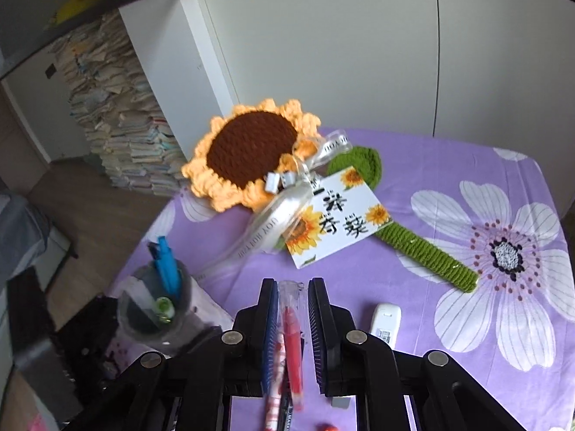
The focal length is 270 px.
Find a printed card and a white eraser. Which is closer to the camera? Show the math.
Printed card: pixel (346, 212), depth ≈ 28.1 cm
White eraser: pixel (386, 314), depth ≈ 21.0 cm
Depths: 21.0 < 28.1
Closer to the camera: white eraser
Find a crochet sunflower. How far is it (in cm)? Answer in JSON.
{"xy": [244, 145], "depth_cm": 32.9}
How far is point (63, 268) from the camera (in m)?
1.11
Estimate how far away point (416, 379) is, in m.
0.06
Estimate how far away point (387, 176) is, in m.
0.34
